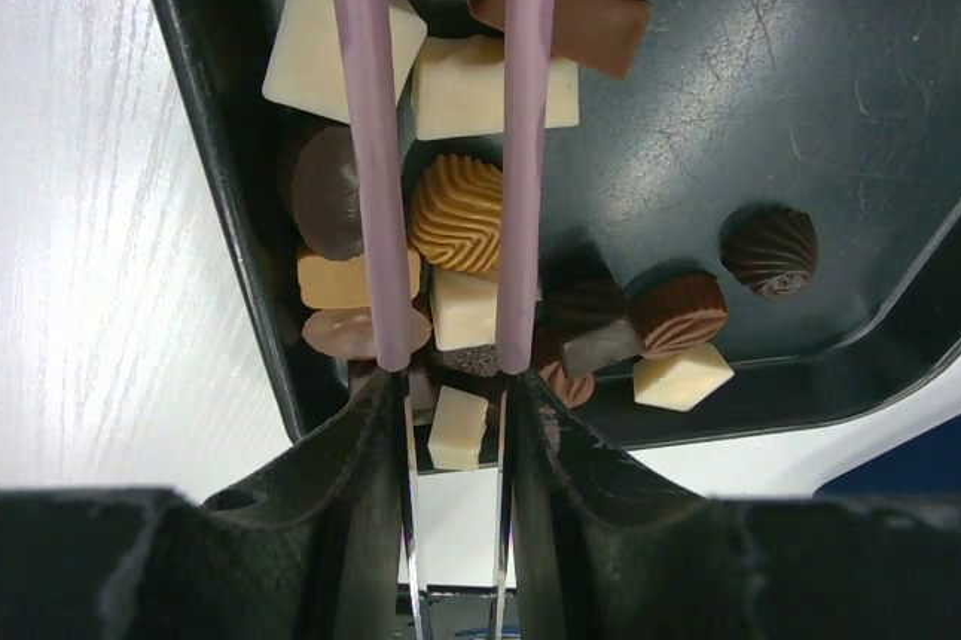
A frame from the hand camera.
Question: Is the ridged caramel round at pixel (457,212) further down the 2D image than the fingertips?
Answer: no

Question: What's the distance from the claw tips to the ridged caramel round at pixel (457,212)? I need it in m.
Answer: 0.038 meters

